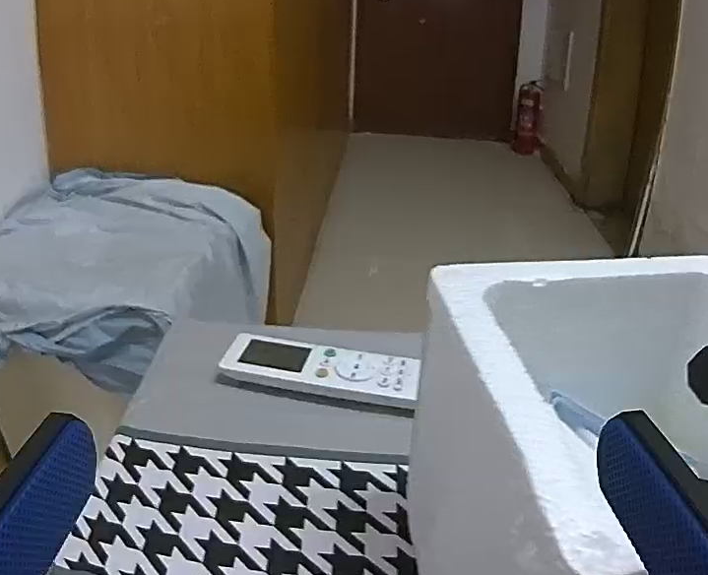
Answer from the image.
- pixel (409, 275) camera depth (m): 2.20
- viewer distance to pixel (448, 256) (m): 2.34
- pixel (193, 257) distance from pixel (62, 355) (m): 0.31
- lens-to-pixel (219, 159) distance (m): 1.35
